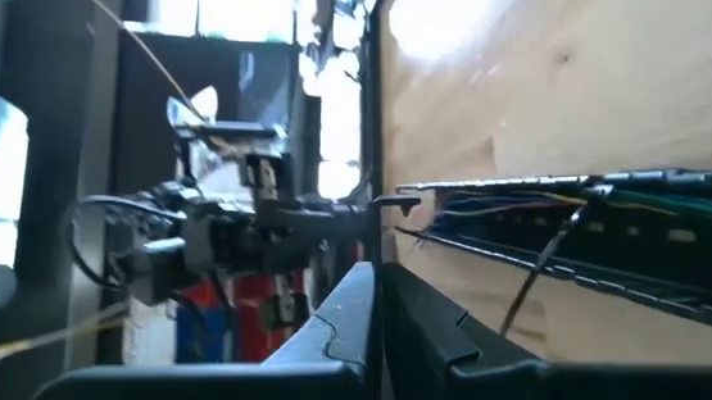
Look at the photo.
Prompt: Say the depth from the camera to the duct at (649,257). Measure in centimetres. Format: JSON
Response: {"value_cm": 20.7}

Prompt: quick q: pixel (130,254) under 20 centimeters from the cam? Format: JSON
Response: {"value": false}

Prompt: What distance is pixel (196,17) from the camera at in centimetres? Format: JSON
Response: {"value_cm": 291.0}

